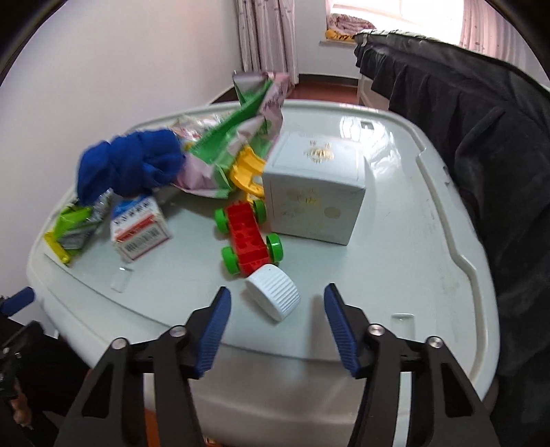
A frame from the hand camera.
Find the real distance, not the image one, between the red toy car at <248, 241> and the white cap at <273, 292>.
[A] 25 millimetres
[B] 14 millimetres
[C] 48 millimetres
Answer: C
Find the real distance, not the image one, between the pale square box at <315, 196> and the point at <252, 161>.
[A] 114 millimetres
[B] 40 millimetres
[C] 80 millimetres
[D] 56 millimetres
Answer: C
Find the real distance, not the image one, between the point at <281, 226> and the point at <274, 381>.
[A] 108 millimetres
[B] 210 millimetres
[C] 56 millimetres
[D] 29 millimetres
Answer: A
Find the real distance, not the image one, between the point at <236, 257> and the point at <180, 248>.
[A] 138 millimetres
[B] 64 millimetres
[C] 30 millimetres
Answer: B
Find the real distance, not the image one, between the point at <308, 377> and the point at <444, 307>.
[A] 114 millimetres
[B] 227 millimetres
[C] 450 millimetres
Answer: A
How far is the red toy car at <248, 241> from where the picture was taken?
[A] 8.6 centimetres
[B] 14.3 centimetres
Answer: B
